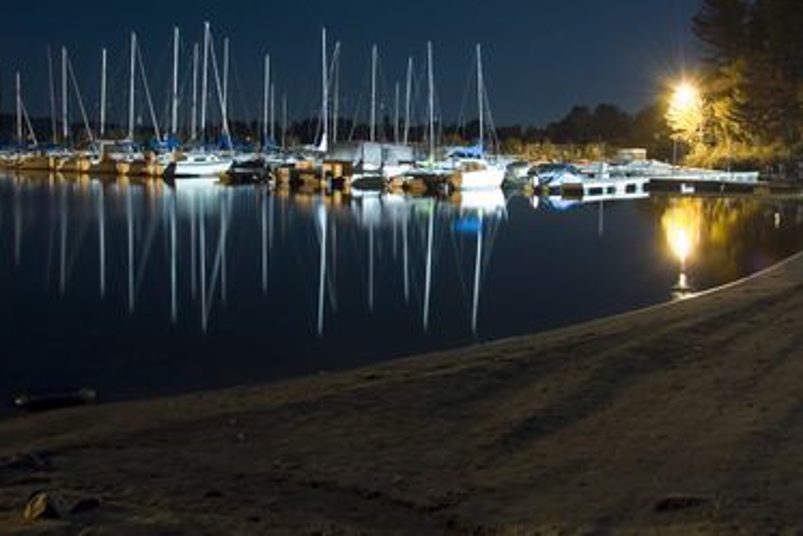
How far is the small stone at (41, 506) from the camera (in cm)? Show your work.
Opposite edges: (23, 508), (65, 508)
True span ≈ 32.7 cm
Span in pixels = 65 − 23 = 42 px
Focal length ≈ 940 px
Depth = focal length × true span ÷ span in pixels = 940 × 32.7 ÷ 42 = 731.9 cm
